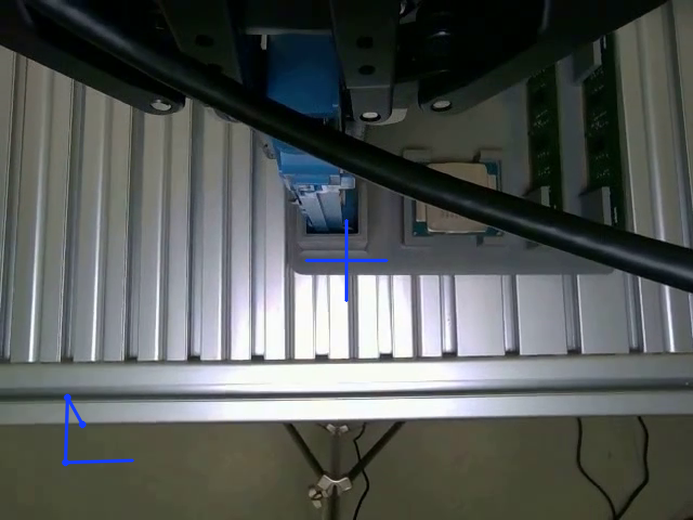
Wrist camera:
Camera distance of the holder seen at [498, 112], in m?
0.268 m
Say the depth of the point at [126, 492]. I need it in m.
1.129 m
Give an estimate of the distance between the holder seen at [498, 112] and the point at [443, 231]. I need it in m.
0.089 m
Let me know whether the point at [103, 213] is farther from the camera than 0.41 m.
No
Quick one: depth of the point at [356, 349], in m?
0.265 m
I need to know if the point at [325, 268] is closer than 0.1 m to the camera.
No
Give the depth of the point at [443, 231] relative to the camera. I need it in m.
0.249 m
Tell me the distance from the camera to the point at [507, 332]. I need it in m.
0.267 m
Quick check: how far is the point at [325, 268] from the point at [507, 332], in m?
0.121 m
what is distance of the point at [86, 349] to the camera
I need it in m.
0.266 m
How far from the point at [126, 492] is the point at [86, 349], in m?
1.122 m
